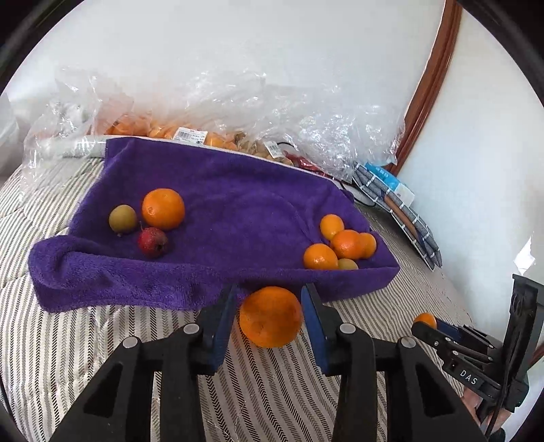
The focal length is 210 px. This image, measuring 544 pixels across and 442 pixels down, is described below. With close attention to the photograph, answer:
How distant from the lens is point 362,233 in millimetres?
250

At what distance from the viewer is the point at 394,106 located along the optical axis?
1.601 feet

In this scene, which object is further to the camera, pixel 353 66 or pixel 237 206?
pixel 353 66

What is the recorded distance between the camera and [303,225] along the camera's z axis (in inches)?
9.99

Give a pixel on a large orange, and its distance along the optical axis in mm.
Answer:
[270,316], 117 mm

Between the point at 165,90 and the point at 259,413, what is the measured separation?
477 millimetres

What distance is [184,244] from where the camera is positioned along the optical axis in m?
0.17

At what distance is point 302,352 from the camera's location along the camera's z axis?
140 millimetres

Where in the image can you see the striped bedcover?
[85,340]

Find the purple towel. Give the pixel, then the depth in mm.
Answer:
[221, 204], 229 mm

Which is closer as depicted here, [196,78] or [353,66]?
[196,78]

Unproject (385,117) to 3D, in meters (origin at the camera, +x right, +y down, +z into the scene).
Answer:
(0.231, -0.234, 0.317)

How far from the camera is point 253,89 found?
0.35m

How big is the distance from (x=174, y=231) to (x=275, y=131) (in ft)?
0.93

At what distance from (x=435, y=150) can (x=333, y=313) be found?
2.365 feet

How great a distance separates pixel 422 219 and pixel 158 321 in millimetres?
716

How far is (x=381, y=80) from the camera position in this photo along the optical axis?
0.41m

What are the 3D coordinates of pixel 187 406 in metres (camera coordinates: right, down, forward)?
(-0.022, 0.046, 0.039)

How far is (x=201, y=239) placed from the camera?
182mm

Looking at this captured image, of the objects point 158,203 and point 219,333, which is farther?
point 158,203
